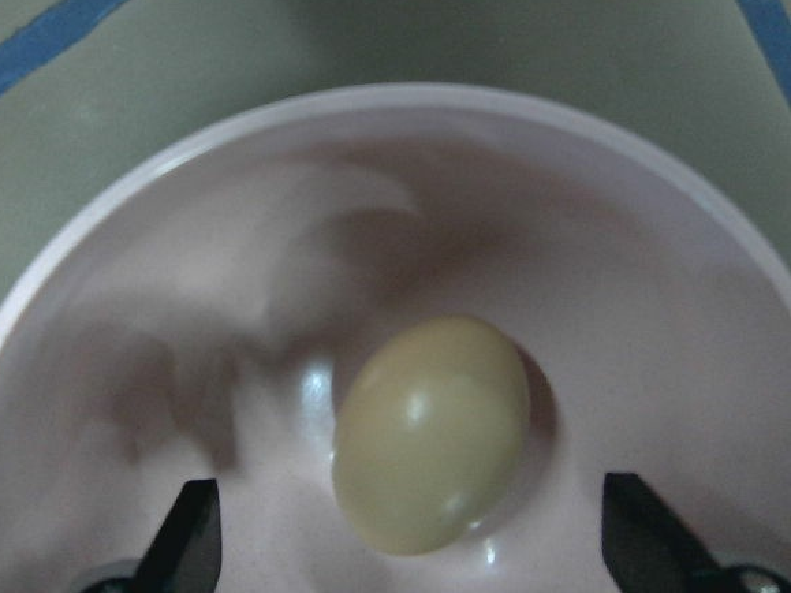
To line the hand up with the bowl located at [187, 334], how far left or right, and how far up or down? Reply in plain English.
It needs 5.2cm left and 4.3cm up.
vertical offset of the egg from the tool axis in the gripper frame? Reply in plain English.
Around 2.9cm up, I think.
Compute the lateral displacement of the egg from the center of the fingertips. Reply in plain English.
For the egg: 0.4cm right.
